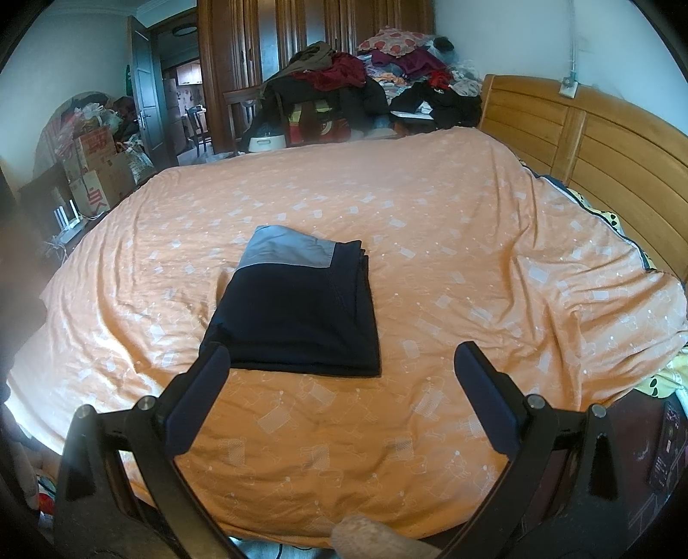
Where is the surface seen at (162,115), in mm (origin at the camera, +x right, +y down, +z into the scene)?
(-1968, -1751, 2031)

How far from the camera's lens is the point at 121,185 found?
4.558 ft

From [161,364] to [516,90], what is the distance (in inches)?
63.25

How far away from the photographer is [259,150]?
159.1 centimetres

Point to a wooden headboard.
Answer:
(602,142)

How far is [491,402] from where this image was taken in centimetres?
6.9

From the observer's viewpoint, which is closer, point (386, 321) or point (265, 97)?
point (386, 321)

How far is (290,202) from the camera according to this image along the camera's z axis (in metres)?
0.75

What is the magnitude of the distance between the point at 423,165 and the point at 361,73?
0.97 meters

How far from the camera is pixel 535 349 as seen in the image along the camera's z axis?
30.8 cm

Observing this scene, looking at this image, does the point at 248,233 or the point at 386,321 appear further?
the point at 248,233

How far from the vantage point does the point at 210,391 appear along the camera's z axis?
0.08 metres

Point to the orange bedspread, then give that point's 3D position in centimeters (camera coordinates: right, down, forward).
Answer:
(430,207), at (24.5, -17.6, 66.3)

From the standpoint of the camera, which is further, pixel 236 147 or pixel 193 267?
pixel 236 147

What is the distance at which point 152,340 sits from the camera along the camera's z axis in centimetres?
36.5

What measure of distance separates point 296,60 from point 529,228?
1841 mm

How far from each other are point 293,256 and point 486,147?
836 millimetres

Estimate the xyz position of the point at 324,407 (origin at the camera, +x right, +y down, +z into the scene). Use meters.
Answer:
(-0.019, 0.167, 0.294)

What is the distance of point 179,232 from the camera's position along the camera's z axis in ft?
2.15

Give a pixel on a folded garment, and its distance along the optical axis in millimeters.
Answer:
[297,310], 398 millimeters
